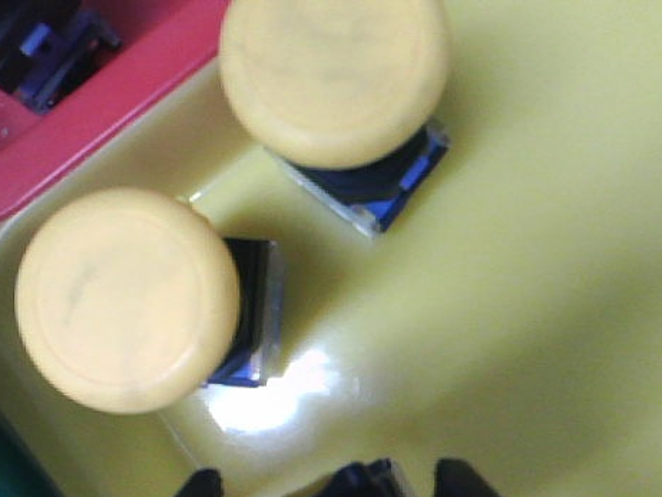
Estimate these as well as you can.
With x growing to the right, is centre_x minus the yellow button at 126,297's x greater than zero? yes
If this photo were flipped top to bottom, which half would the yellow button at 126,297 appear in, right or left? left
